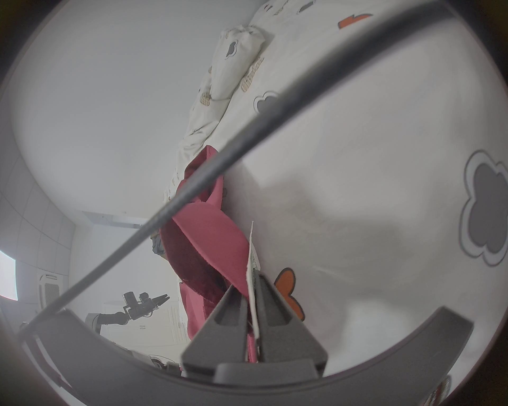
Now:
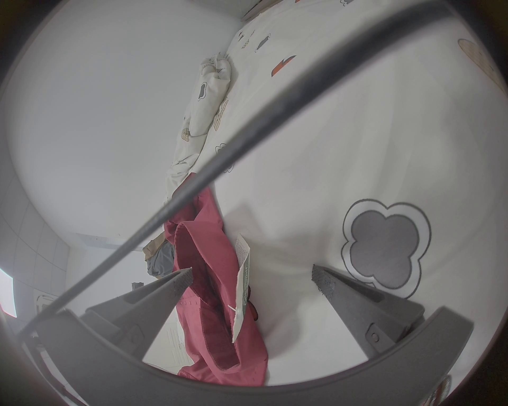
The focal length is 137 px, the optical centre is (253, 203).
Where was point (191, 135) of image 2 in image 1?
[213, 99]
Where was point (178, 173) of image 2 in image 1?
[192, 144]
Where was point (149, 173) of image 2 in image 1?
[158, 148]
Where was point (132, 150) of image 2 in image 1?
[142, 124]
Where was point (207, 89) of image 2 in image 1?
[238, 46]
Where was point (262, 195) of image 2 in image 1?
[347, 150]
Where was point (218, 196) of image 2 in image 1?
[255, 159]
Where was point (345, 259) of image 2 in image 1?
moved
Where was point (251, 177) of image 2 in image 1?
[323, 127]
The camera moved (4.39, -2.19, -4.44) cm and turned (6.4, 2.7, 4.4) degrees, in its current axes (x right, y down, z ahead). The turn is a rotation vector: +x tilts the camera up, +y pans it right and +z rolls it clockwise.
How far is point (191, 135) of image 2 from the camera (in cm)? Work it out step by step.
Match in image 1: (213, 99)
Lens distortion: too large to triangulate
Estimated depth ≈ 34.8 cm
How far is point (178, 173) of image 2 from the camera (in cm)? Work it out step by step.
Match in image 1: (192, 144)
Lens distortion: too large to triangulate
Estimated depth ≈ 53.7 cm
